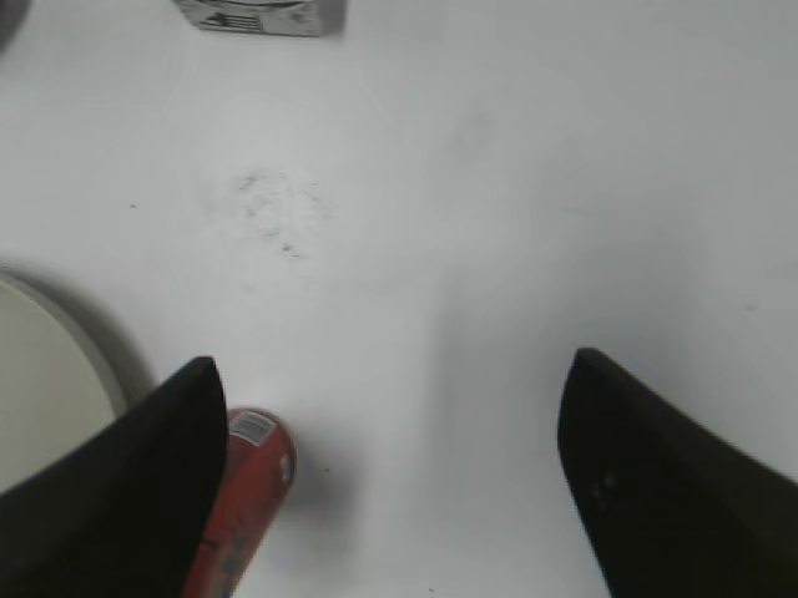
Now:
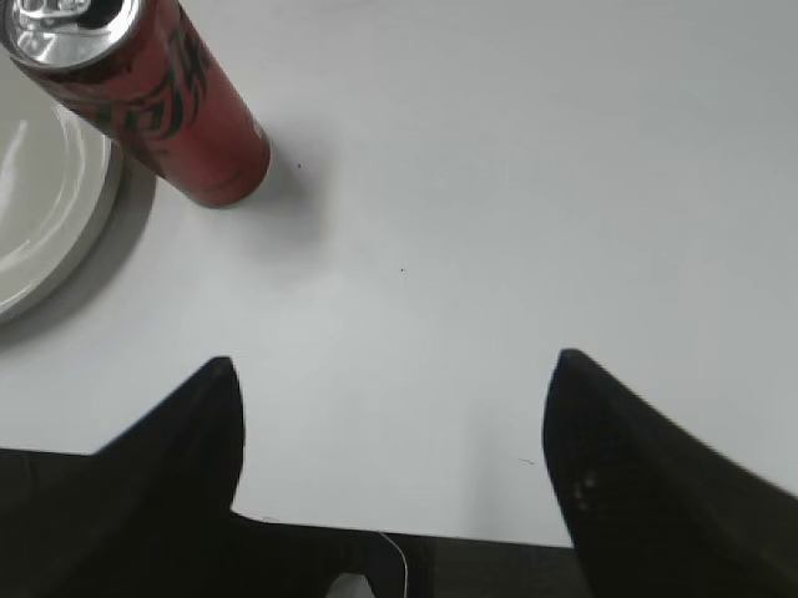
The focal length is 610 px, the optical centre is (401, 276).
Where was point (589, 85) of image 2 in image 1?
hidden
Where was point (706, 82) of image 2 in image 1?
[765, 418]
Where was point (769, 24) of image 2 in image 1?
out of view
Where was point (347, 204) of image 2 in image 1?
[378, 527]
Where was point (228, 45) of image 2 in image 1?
[241, 332]
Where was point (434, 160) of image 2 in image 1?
[471, 483]
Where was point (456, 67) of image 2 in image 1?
[500, 378]
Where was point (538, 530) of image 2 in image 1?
out of view
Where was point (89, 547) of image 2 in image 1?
on the gripper
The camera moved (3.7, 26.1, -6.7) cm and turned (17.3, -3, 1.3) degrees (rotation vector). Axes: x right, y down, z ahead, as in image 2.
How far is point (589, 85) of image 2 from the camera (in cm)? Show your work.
In image 1: hidden, so can't triangulate
Estimated depth ~ 33.9 cm
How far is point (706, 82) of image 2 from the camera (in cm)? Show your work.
In image 1: (765, 418)
Lens distortion: small
Corrected for the turn = (765, 418) rotated by (-17.3, 3, -1.3) degrees = (867, 633)
Parallax in y = 633 - 82 = 551 px
Pixels from centre = 633 - 276 = 357 px
Depth = (focal length * move down - pixels from centre * move ahead) / parallax = (610 * 26.1 - 357 * (-6.7)) / 551 = (15921 - (-2391.9)) / 551 = 18312.9 / 551 = 33.2 cm
